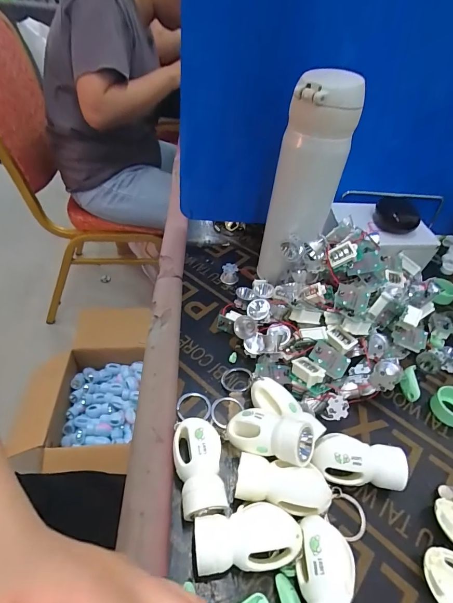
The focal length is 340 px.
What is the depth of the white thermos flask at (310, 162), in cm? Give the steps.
Edges: (330, 68), (276, 282)
Real size ≈ 23.4 cm
Apparent size = √((330 - 276)² + (282 - 68)²) = 221 px
Depth = focal length · real size / apparent size = 340 · 23.4 / 221 = 36.0 cm
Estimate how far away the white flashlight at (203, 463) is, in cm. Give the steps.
Edges: (193, 418), (205, 514)
Real size ≈ 7.0 cm
Apparent size = √((205 - 193)² + (514 - 418)²) = 97 px
Depth = focal length · real size / apparent size = 340 · 7.0 / 97 = 24.5 cm
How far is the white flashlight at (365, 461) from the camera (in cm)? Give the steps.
Edges: (313, 452), (408, 476)
Real size ≈ 7.5 cm
Apparent size = √((408 - 313)² + (476 - 452)²) = 98 px
Depth = focal length · real size / apparent size = 340 · 7.5 / 98 = 26.0 cm
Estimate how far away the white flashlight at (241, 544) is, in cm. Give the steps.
Edges: (194, 543), (302, 533)
Real size ≈ 6.9 cm
Apparent size = √((302 - 194)² + (543 - 533)²) = 108 px
Depth = focal length · real size / apparent size = 340 · 6.9 / 108 = 21.7 cm
